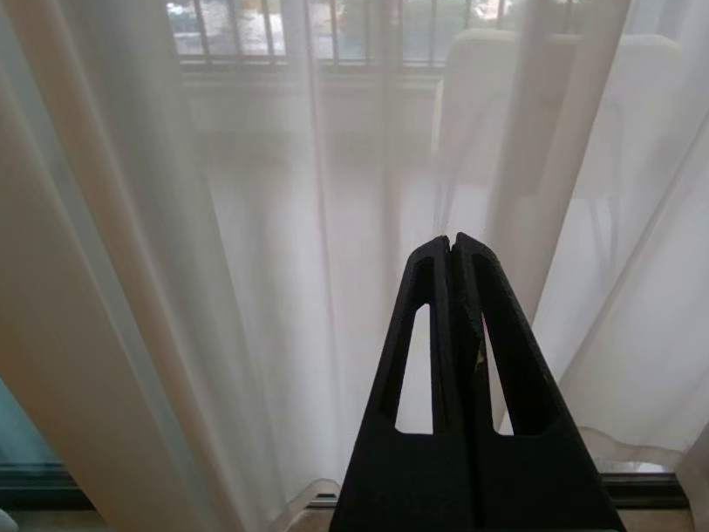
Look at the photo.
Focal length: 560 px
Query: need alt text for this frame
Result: A black two-fingered gripper points toward sheer white curtains, with pale furniture and a railing faintly visible behind them.
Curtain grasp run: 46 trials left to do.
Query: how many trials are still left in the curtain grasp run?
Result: 46 trials
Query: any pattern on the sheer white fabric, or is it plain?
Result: It's plain, with just soft vertical folds and no print.
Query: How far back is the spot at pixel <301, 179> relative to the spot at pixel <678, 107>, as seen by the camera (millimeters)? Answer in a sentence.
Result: The spot at pixel <301, 179> sits 104 millimeters further back.
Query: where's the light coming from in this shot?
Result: It's daylight coming from outside, through the thin white fabric.
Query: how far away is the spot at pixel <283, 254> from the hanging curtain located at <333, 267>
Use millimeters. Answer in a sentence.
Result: I get 62 millimeters.
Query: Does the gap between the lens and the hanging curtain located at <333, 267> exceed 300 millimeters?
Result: Yes.
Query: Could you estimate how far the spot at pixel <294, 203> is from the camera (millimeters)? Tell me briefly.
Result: About 646 millimeters from the camera.
